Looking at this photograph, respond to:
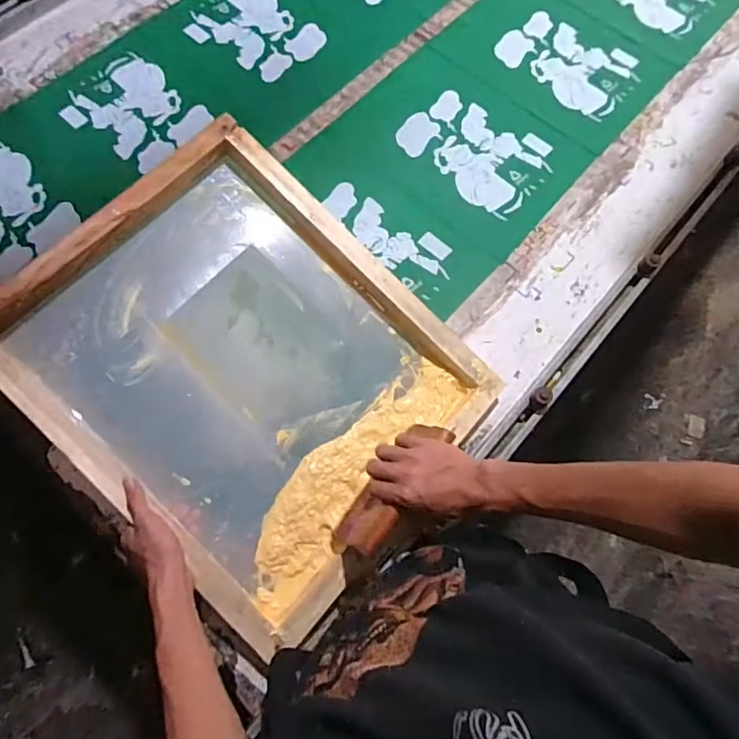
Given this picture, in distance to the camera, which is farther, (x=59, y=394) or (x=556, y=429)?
(x=556, y=429)

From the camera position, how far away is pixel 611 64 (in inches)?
40.28

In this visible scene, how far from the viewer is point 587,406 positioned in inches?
62.23

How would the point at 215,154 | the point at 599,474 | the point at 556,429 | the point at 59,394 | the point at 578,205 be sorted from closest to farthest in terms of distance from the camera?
1. the point at 599,474
2. the point at 59,394
3. the point at 215,154
4. the point at 578,205
5. the point at 556,429

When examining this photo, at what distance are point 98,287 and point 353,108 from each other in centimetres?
56.7

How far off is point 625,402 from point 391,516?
122.4cm

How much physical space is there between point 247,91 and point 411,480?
0.803m

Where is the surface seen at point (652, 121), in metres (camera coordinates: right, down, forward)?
(0.522, -0.468, 0.988)

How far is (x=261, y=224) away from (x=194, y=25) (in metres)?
0.584

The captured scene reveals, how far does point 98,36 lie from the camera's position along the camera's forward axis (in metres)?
1.003

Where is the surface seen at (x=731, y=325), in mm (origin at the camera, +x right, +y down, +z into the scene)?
(1127, -151, 1726)

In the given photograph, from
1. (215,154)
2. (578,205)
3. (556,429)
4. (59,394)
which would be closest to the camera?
(59,394)

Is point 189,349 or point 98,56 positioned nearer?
point 189,349

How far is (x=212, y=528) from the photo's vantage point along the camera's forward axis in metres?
0.675

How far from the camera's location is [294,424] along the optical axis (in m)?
0.721

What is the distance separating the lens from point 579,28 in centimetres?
105.4

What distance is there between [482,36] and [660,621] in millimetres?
1205

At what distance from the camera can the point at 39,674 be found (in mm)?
1313

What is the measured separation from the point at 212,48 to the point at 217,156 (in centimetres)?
42.9

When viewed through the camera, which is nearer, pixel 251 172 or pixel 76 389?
pixel 76 389

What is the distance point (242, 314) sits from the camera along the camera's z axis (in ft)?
2.418

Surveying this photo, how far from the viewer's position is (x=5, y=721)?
49.61 inches

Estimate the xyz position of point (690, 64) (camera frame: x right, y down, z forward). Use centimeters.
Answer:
(62.7, -60.7, 104.4)
